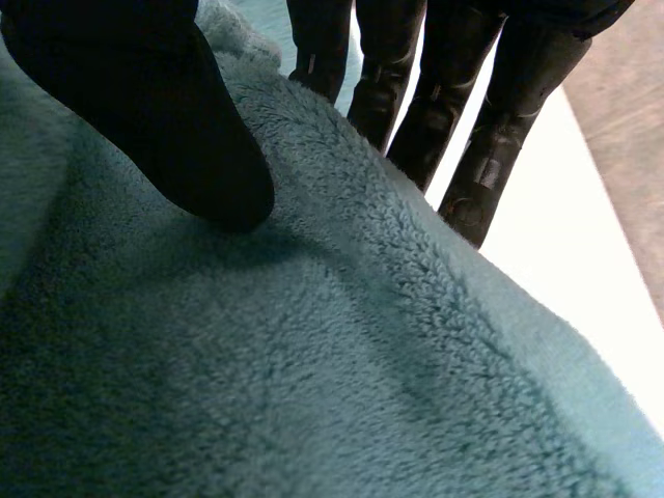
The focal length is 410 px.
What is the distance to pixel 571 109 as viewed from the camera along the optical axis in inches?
20.73

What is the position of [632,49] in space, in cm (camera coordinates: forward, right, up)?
(48.4, 36.3, 23.5)

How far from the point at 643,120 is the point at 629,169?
5.7 cm

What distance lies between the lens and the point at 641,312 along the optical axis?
431 mm

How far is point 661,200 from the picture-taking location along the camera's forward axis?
1.501 feet

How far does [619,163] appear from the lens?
49.0cm

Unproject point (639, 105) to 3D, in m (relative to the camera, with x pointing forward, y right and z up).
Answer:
(0.477, 0.366, 0.165)

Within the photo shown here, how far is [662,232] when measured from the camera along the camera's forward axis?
0.46 metres

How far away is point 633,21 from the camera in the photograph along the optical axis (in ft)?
1.59

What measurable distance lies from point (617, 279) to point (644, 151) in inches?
6.52

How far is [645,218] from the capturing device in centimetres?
46.8

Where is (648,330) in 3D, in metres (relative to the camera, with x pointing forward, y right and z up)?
(0.427, 0.338, -0.090)

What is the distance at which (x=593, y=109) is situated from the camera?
0.51m

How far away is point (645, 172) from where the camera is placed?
469mm
